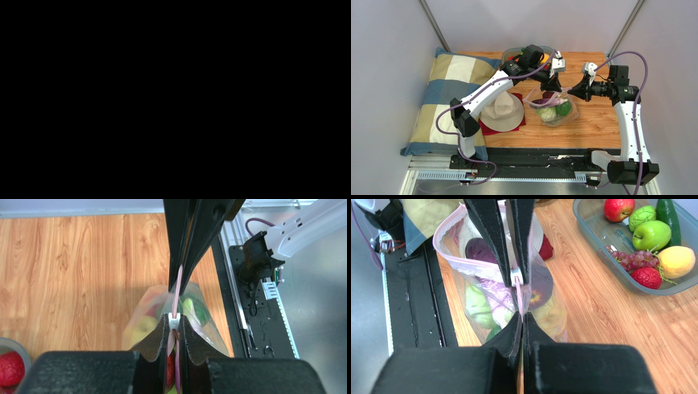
Q: i need the depth for the pink zipper near (177, 290)
I need it in millimetres.
A: approximately 141 mm
Q: Which is closer: the spot at (324, 375), the spot at (302, 252)?
A: the spot at (324, 375)
Q: Between the spot at (333, 372) and the spot at (336, 260), what's closest to the camera?
A: the spot at (333, 372)
Q: Tell me by how much the spot at (36, 297) is farther from the camera than the spot at (272, 238). I need it in millimetres.
A: approximately 95 mm
Q: The spot at (274, 372) — depth? I need it in millimetres.
A: approximately 31 mm
